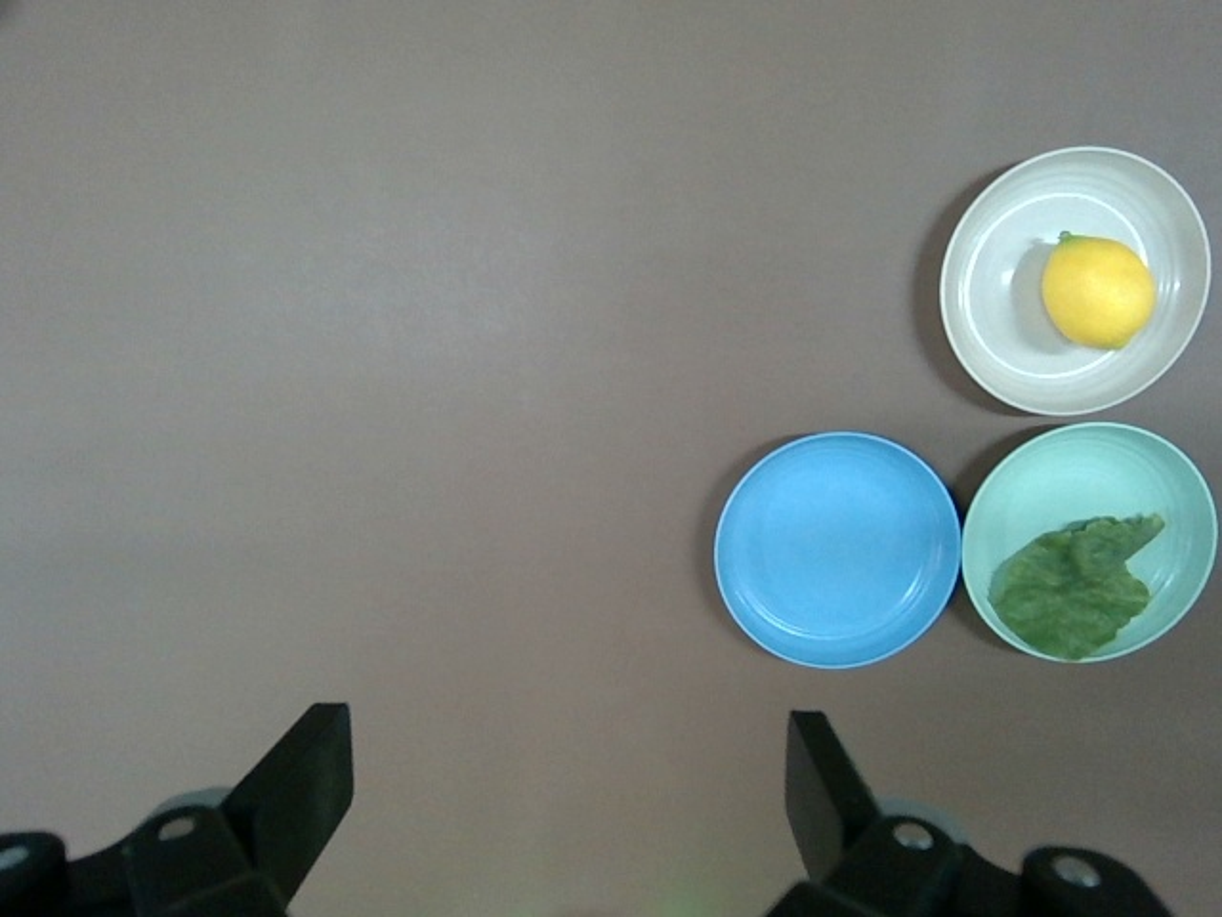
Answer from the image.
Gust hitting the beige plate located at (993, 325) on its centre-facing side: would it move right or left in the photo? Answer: right
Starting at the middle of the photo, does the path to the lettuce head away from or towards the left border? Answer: away from
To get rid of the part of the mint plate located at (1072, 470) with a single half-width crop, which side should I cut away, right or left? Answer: right
